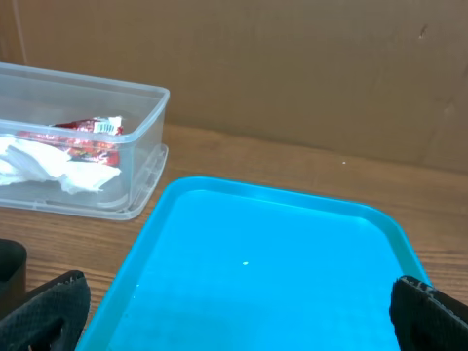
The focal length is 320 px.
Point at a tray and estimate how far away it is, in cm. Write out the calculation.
Position in the image: (263, 267)
Opposite edges: (124, 263), (419, 263)
Size in pixels = 419 - 124 = 295 px
True size: about 30.9 cm
Depth = focal length * true size / size in pixels = 320 * 30.9 / 295 = 33.5 cm
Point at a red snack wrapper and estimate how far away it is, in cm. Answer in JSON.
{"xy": [88, 150], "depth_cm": 31.9}
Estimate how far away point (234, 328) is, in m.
0.26
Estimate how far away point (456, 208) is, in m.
0.50
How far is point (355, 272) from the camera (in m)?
0.34
